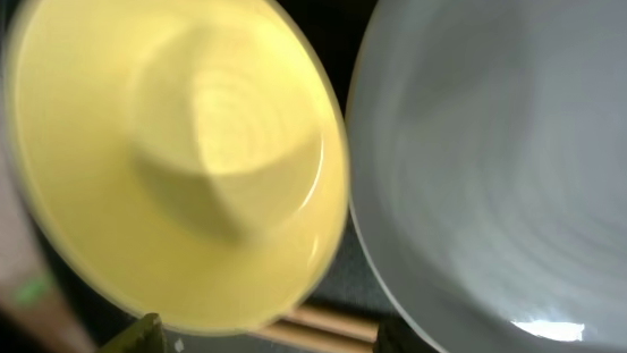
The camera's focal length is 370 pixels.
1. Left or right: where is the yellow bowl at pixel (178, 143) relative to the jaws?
left
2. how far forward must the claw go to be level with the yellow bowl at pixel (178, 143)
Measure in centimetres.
8.3
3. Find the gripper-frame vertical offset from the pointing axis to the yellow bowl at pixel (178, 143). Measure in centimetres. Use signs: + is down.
-2.7
